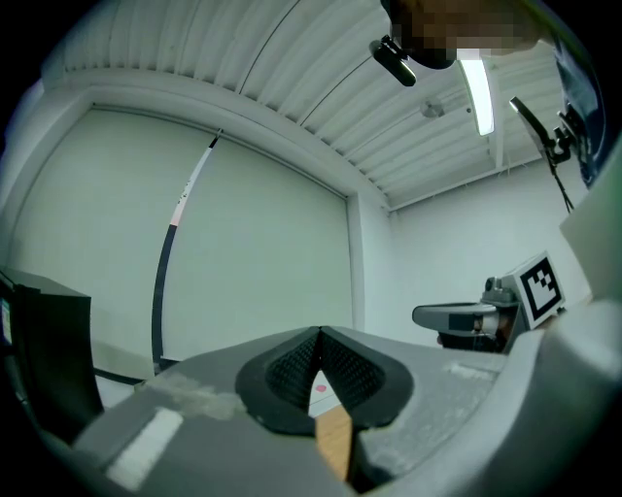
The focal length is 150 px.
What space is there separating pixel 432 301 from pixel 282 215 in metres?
2.177

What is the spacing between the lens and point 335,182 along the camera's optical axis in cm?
171.0

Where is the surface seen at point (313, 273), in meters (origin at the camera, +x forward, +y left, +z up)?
(1.341, -0.005, -0.215)

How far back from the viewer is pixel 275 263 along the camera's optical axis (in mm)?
1158

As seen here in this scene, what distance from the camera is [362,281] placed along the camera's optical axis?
4.972ft

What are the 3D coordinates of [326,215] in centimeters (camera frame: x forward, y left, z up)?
(161.0, -14.7, 38.4)

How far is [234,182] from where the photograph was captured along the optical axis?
3.543 ft

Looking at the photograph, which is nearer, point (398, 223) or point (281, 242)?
point (281, 242)

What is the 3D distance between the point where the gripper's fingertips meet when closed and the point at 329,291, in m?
1.348

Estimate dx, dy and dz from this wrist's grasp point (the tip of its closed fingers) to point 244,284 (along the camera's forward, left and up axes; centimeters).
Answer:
(88.4, 50.6, -20.0)

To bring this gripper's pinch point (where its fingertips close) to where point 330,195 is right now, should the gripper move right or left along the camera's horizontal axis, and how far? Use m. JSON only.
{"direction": "right", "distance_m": 0.216}

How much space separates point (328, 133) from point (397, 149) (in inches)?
33.52

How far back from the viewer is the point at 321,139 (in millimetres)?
1436

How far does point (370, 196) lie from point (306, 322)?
1840 millimetres

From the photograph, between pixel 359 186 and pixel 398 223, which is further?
pixel 398 223

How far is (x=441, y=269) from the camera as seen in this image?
1.607m

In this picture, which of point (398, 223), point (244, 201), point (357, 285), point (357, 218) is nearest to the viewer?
point (244, 201)

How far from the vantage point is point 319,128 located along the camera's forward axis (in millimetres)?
1313

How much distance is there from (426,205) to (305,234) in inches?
78.28

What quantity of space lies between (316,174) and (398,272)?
1.824 m

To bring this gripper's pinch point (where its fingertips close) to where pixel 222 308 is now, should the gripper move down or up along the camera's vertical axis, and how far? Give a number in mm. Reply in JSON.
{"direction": "down", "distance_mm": 347}

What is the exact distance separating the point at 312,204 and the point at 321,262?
630 mm

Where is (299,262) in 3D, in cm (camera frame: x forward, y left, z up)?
(128.4, 11.6, -11.1)

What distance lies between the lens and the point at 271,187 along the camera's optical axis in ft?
4.188

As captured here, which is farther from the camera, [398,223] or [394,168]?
[398,223]

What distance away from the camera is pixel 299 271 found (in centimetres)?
126.6

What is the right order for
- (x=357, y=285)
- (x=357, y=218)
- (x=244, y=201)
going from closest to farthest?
(x=244, y=201)
(x=357, y=285)
(x=357, y=218)
